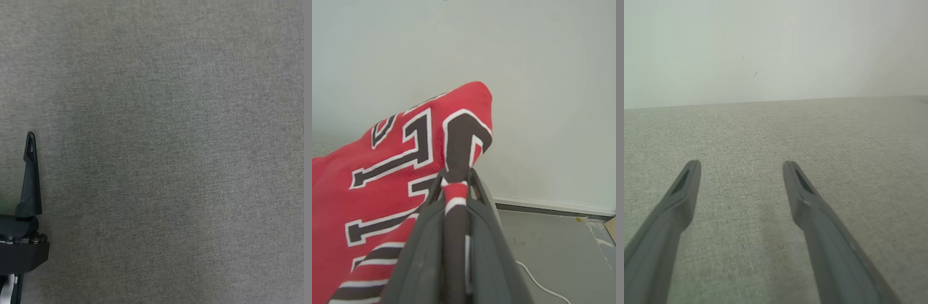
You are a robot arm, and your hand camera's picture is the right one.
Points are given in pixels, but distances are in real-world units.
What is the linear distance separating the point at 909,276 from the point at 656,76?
48.2cm

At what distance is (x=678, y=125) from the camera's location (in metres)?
0.21

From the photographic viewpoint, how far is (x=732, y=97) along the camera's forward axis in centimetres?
49.4

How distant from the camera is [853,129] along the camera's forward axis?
25.9 cm

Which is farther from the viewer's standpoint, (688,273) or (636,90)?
(636,90)

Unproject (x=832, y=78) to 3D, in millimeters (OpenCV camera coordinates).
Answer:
(146, -197, 589)

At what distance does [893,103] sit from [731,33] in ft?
1.09

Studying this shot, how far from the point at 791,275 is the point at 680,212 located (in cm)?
6.5

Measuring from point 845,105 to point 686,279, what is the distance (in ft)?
1.05

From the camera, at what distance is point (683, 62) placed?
40.9 cm

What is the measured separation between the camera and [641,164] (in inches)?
5.73

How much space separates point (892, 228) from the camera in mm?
141

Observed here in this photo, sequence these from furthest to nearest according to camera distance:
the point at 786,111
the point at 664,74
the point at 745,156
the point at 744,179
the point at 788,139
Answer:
the point at 664,74 > the point at 786,111 > the point at 788,139 > the point at 745,156 > the point at 744,179

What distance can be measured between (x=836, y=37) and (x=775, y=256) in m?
0.56

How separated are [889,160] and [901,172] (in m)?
0.02

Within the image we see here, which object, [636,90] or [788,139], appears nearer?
[788,139]

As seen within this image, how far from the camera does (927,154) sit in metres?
0.23

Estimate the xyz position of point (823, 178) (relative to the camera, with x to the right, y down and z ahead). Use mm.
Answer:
(36, 21, 169)

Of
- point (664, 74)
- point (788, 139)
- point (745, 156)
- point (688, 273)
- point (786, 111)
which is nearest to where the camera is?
point (688, 273)

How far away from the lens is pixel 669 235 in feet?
0.21

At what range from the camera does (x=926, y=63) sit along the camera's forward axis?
0.70 m

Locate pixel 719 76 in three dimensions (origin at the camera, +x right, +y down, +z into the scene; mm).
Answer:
(-128, -172, 457)

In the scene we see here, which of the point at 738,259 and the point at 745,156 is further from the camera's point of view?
the point at 745,156
